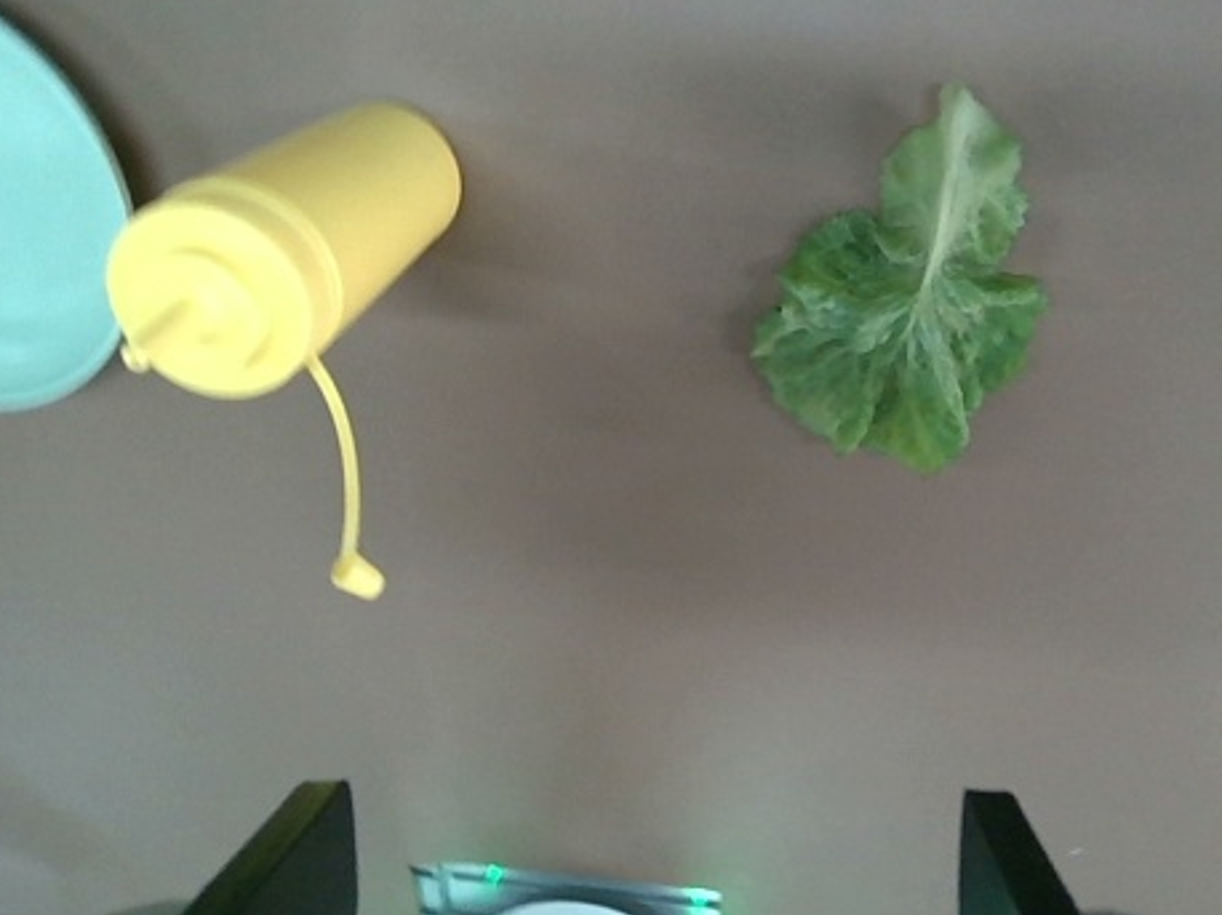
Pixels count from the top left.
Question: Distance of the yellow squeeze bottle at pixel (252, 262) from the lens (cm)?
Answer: 30.2 centimetres

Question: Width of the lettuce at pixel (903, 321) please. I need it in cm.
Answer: 14.0 centimetres

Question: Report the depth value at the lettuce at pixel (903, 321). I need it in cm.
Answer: 45.0 centimetres

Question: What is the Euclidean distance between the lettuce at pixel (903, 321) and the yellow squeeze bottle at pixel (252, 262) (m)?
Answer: 0.261 metres

